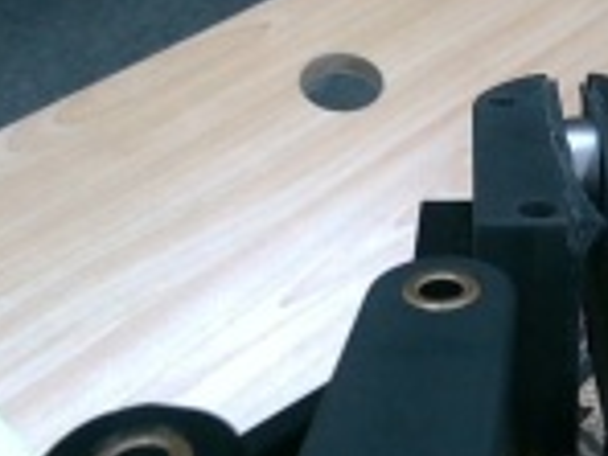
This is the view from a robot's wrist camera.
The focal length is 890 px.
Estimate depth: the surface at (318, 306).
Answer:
Roughly 45.2 centimeters
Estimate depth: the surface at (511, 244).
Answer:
Roughly 8.3 centimeters
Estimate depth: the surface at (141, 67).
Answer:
Roughly 55.0 centimeters
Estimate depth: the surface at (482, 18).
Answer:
Roughly 57.6 centimeters
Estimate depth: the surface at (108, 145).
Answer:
Roughly 51.5 centimeters
